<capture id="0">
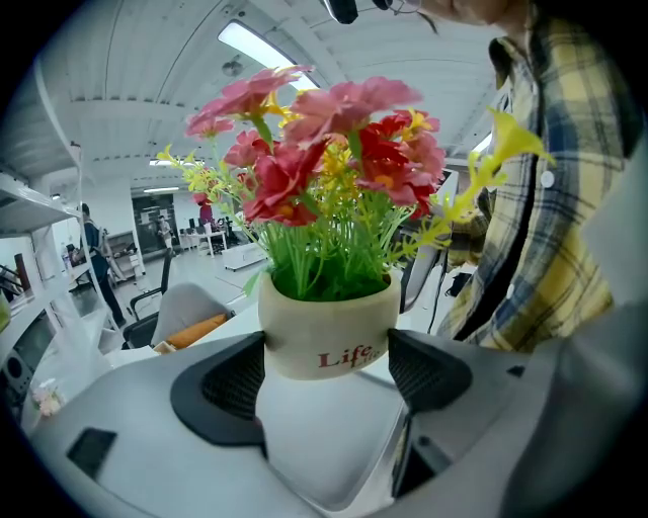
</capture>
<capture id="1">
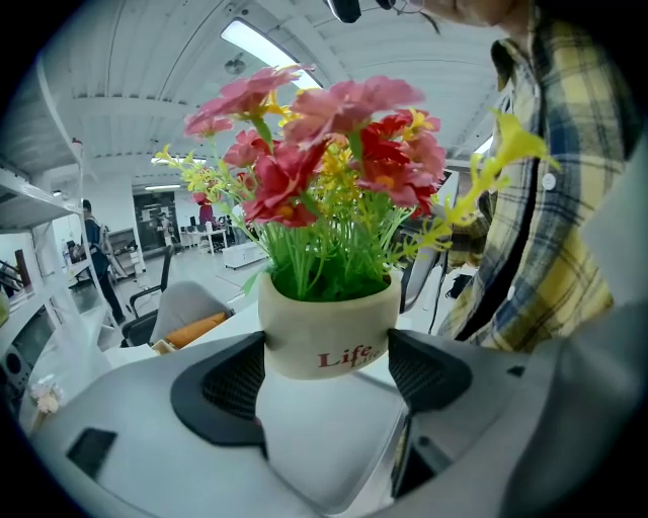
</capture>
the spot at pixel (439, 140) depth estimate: 255.6 centimeters
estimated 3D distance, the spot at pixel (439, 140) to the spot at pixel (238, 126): 489.9 centimeters
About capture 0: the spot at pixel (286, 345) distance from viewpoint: 12.3 centimeters
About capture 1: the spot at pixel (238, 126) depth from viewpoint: 286.9 centimeters
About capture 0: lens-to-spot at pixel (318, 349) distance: 11.6 centimeters
